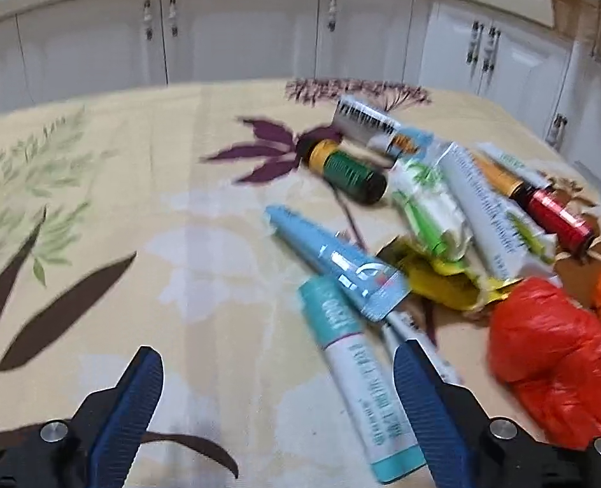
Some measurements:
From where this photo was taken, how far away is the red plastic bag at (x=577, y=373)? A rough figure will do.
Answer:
4 inches from the camera.
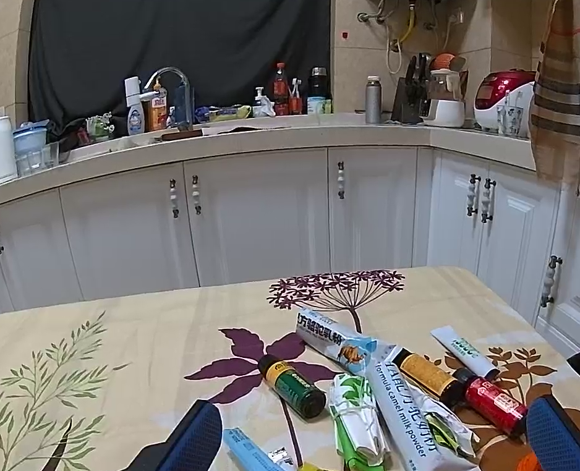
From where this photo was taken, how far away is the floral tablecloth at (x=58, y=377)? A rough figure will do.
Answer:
13 inches from the camera.
